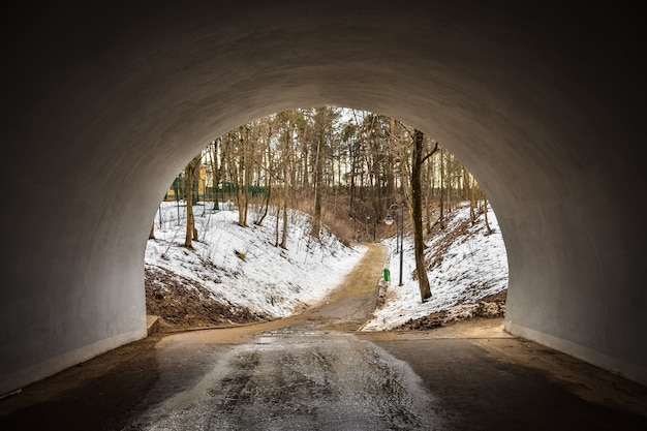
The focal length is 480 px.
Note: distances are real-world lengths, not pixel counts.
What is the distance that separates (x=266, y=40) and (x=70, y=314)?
13.3ft

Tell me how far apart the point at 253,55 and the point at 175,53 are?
1.11m

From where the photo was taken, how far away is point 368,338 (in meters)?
9.44

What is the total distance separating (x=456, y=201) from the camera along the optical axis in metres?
48.8

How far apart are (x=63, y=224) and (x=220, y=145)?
74.3ft

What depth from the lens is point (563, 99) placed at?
16.7ft

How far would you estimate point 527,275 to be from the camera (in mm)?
8414

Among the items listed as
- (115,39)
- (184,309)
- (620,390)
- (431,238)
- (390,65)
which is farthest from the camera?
(431,238)

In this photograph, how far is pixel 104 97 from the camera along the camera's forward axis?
4992 millimetres

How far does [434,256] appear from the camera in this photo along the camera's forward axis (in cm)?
2547

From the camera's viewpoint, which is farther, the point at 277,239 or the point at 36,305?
the point at 277,239

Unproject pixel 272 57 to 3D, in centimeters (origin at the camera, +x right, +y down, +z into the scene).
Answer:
(-64, -197, 604)

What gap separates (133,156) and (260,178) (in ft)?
90.7

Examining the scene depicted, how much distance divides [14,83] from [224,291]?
14.0m

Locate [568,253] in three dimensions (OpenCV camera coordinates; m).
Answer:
(3.43, 0.53, 6.76)

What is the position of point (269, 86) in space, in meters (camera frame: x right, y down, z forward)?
(-0.82, -1.96, 7.35)

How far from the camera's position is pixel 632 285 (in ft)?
17.3

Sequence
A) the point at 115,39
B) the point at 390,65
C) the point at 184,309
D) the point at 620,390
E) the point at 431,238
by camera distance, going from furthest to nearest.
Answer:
the point at 431,238 → the point at 184,309 → the point at 390,65 → the point at 620,390 → the point at 115,39

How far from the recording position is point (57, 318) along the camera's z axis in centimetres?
561

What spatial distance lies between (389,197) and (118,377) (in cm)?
5513

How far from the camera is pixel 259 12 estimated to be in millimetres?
4605

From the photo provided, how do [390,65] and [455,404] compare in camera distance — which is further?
[390,65]

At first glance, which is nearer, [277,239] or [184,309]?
[184,309]
